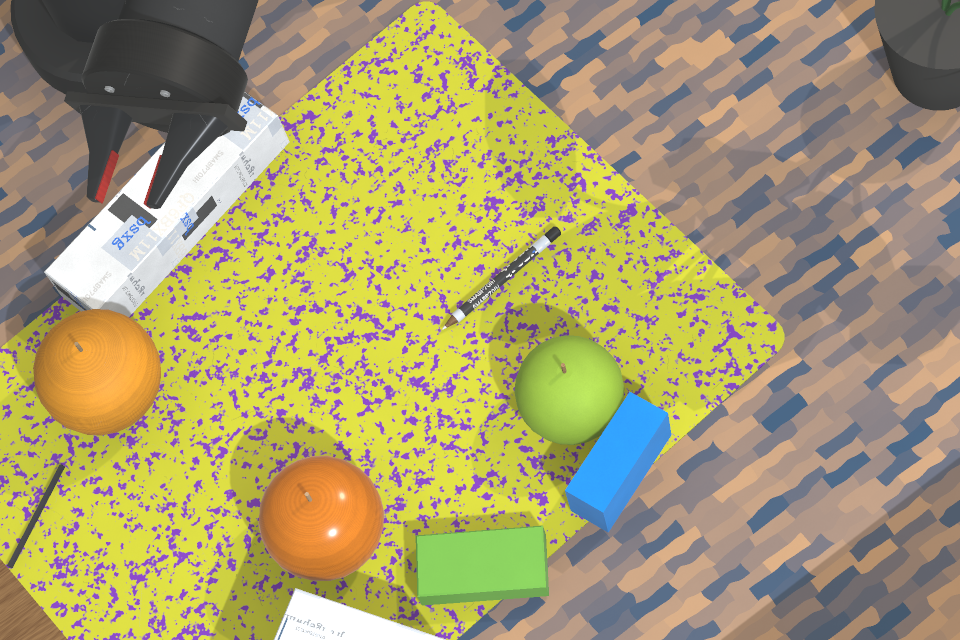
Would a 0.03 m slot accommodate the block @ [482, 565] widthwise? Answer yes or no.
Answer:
No.
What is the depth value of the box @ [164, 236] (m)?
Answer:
Approx. 1.5 m.
